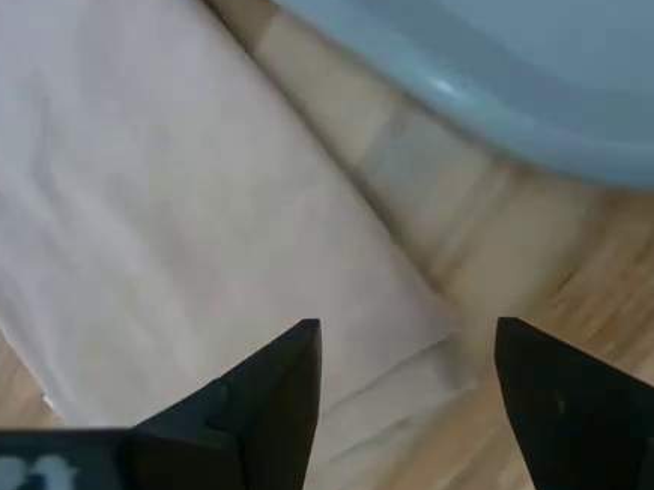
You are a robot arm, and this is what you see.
Input: Work out how much farther the white napkin @ (142, 206) lies from the camera than the tray @ (606, 86) does. No need to be exact. Tell me briefly.
Output: 7 cm, approximately.
Input: Work out how much farther point (239, 311) lies from the camera than point (564, 99) does. No need to be exact. Tell me briefly.
Output: 6 cm, approximately.
Input: Work out how much farther point (90, 399) lies from the camera than point (301, 423) does. No need to be exact. Tell me briefly.
Output: 9 cm, approximately.
Input: Give the depth of point (206, 292) relative to the camera. No need to be exact. Tell me briefly.
Output: About 16 cm.
